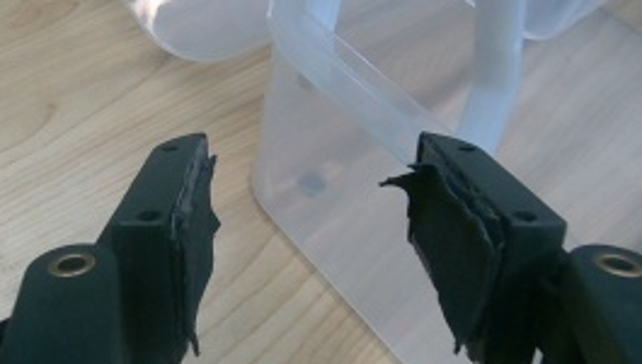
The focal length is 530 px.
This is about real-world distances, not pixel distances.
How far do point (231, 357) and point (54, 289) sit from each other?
0.448 ft

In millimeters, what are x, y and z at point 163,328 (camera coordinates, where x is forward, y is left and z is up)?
(79, 24, -23)

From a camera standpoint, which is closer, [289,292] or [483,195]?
[483,195]

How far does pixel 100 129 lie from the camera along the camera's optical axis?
236 mm

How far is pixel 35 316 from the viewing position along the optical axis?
6.1 centimetres

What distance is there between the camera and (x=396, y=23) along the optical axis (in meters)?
0.33

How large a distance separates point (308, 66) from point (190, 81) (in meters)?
0.13

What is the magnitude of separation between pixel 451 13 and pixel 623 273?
30.2 centimetres

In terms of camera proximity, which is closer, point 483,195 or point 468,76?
point 483,195

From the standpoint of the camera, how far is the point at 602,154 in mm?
299

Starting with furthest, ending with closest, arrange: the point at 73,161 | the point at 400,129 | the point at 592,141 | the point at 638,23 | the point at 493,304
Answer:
the point at 638,23 > the point at 592,141 > the point at 73,161 > the point at 400,129 > the point at 493,304

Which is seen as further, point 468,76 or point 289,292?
point 468,76

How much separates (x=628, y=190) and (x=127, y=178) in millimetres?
252

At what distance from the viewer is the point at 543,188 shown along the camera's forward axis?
0.28 metres

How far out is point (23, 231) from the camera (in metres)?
0.20

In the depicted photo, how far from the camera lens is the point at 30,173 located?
0.22 metres

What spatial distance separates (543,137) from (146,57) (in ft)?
0.72

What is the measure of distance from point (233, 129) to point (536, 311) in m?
0.19

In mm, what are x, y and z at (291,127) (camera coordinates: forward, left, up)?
(192, 11, 20)

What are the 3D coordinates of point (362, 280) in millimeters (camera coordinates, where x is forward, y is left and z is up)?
(223, -17, -41)

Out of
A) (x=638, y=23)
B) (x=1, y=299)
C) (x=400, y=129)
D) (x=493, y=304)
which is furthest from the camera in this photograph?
(x=638, y=23)

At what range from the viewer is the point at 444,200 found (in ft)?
0.33

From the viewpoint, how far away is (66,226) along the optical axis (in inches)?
8.10
